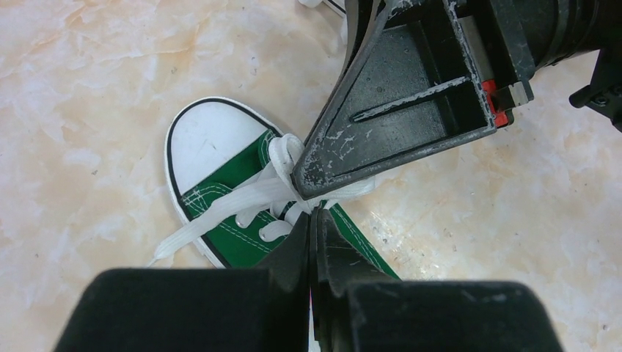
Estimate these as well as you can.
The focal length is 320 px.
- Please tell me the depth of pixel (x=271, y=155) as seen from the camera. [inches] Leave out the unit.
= 5.4
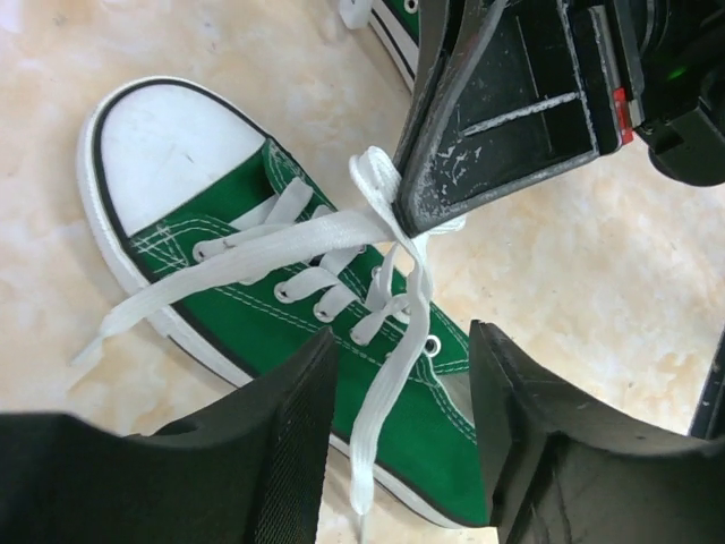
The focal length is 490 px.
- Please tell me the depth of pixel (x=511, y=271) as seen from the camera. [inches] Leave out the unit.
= 12.3
